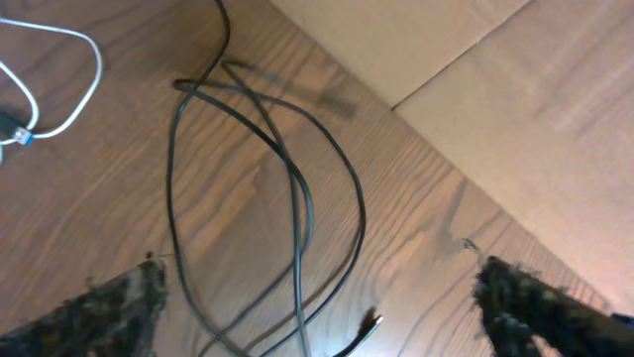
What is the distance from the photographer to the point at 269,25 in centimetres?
37.4

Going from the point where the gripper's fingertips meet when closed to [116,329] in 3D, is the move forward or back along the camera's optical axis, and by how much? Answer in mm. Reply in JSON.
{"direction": "back", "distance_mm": 20}

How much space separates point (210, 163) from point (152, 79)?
107 mm

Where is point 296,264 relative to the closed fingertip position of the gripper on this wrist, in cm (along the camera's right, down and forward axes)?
(-1.8, 5.7, 24.4)

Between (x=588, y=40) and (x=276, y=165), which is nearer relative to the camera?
(x=588, y=40)

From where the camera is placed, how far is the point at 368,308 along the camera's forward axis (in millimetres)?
348

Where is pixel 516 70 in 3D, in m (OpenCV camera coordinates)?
(0.160, -0.084, 0.252)

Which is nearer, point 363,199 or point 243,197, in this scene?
point 243,197

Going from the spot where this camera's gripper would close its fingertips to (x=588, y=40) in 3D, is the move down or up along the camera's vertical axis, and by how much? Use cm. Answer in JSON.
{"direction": "up", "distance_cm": 12.3}

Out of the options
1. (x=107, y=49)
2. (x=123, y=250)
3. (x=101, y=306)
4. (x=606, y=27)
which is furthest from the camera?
(x=107, y=49)

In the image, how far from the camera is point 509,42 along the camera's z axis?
0.24 meters

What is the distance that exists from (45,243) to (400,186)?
363 millimetres

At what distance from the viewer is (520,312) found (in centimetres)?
7.6

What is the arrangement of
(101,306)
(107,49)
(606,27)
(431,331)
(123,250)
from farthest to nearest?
1. (431,331)
2. (107,49)
3. (123,250)
4. (606,27)
5. (101,306)

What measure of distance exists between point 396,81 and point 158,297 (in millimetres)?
324

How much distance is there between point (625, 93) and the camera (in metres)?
0.21

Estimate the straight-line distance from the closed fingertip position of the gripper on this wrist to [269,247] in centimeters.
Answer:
24.8

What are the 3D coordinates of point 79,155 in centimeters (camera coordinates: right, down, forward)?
(-22.8, -2.1, 31.0)

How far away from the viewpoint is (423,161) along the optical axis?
1.282 ft

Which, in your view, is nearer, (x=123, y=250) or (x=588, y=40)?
(x=588, y=40)

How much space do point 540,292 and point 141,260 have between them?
32.6cm

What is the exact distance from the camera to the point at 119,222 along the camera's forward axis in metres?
0.31

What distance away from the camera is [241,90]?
35.5 cm

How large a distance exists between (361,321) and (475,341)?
0.14 meters

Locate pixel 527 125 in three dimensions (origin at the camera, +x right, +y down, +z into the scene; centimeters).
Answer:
(19.0, -4.6, 28.3)

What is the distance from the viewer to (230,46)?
36.0cm

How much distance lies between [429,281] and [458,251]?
52 millimetres
